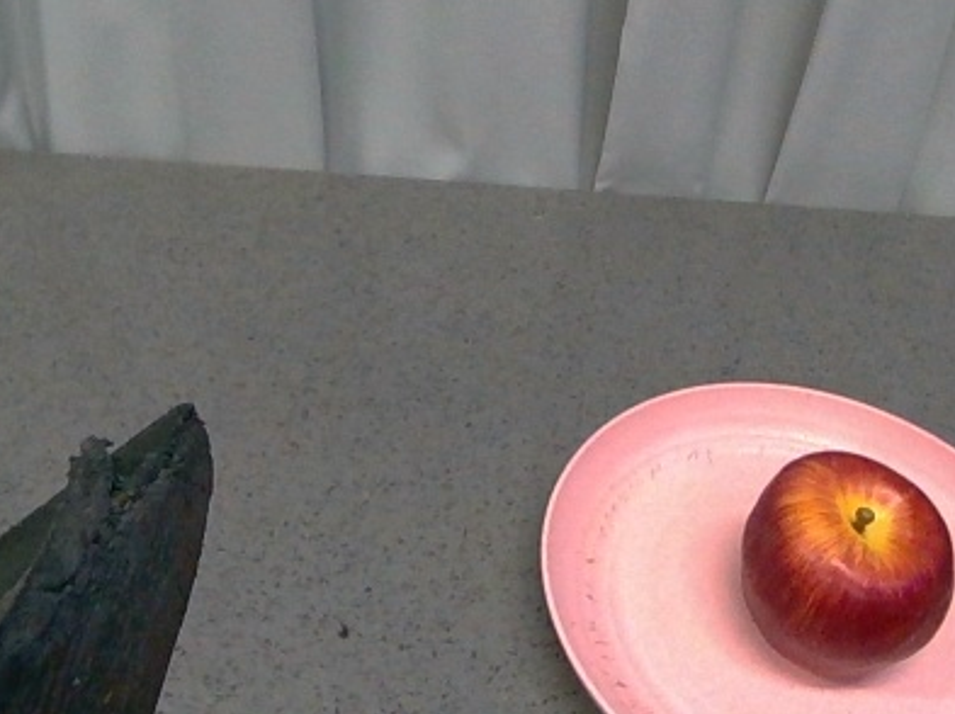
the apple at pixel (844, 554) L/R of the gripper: right
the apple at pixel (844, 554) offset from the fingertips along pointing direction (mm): 177
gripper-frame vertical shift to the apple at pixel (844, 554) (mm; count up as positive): -205
